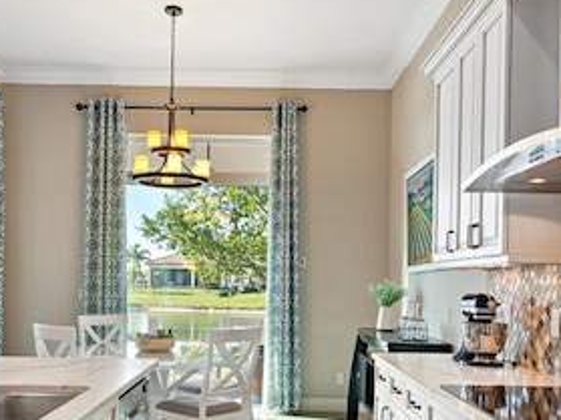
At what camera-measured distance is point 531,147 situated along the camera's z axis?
1.83 metres

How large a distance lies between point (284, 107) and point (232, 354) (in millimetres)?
2740

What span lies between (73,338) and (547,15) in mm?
3238

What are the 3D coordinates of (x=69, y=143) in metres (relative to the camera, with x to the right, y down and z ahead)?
(-2.00, -0.60, 6.09)

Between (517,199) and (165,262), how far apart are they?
4.28 m

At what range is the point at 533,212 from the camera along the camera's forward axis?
2495 mm

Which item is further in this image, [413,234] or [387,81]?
[387,81]

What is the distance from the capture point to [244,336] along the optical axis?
4.05 meters

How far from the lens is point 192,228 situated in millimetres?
6259

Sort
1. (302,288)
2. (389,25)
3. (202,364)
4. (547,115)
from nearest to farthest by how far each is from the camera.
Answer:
(547,115) < (202,364) < (389,25) < (302,288)

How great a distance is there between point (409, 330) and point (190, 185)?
196cm

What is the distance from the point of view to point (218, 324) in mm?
6258

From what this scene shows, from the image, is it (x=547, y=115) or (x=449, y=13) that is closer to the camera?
(x=547, y=115)

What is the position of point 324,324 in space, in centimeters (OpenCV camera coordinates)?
(42, 110, 597)

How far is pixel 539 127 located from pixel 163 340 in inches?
113

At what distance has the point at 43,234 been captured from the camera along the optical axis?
5995mm

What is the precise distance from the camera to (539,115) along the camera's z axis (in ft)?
8.01

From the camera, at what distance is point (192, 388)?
430 centimetres

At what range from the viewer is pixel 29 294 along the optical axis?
19.5 ft

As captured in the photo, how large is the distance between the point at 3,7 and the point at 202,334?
3.31 m

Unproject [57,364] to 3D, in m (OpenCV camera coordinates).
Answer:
(-0.97, 0.67, 2.67)

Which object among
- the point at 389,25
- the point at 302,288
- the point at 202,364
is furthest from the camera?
the point at 302,288

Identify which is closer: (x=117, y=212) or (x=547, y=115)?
(x=547, y=115)
